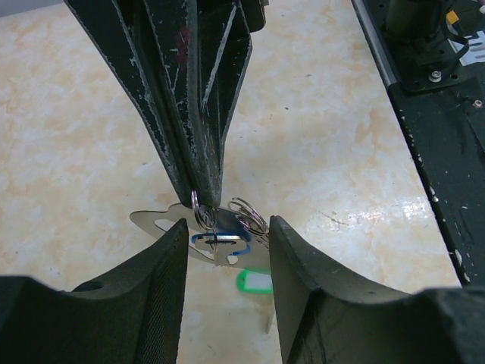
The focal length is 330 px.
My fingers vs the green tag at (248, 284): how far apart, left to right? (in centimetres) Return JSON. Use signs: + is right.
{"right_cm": 1.7}
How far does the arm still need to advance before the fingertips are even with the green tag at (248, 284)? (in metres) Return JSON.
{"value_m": 0.047}
